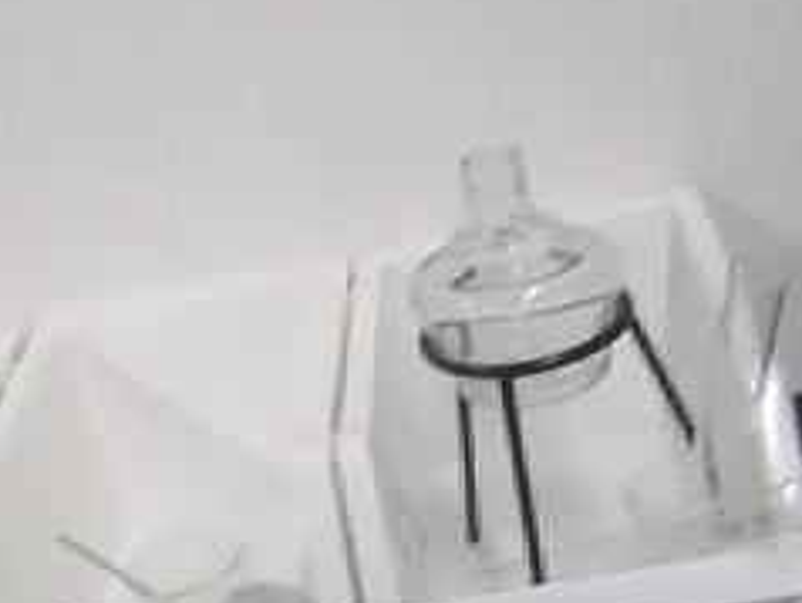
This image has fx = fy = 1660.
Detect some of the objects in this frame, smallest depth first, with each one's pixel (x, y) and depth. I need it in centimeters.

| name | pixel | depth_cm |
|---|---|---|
| glass bottle | [513, 284] | 58.4 |
| black tripod stand | [621, 318] | 58.5 |

